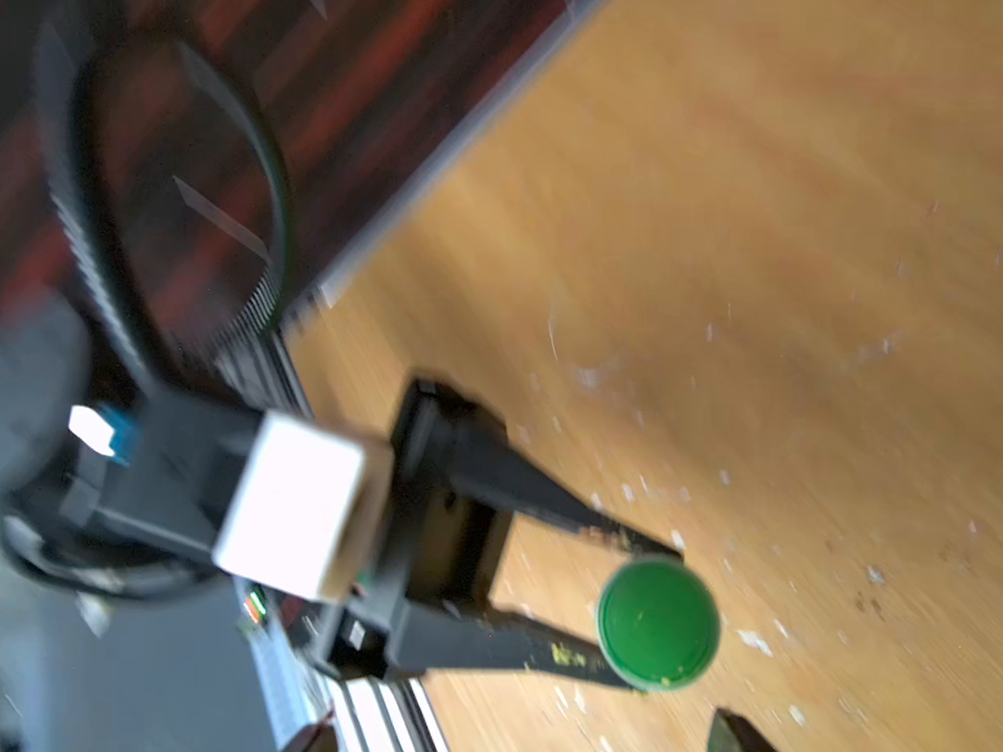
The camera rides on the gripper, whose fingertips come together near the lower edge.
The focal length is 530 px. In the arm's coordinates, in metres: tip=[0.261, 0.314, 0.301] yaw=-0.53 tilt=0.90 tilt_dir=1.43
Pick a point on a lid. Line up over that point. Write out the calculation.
Lid: pixel (656, 622)
Where the gripper would land: (710, 682)
Error right in the picture ≈ 0.017 m, ignoring height (the point only appears left of the landing spot because of the viewpoint)
Error up in the picture ≈ 0.023 m
Picture right, in the arm's axes = (cos(yaw), sin(yaw)) = (cos(-0.53), sin(-0.53)) = (0.863, -0.506)
Picture up, in the arm's axes = (-sin(yaw), cos(yaw)) = (0.506, 0.863)
Move = error right × picture right + error up × picture up = 0.017 × (0.863, -0.506) + 0.023 × (0.506, 0.863) = (0.026, 0.011) m
New position = tip + move = (0.261, 0.314) + (0.026, 0.011) = (0.287, 0.325) m
Length of the move = √(0.026² + 0.011²) = 0.028 m
Lined up before the move (within 0.02 m)? 0.028 ≥ 0.02, so no
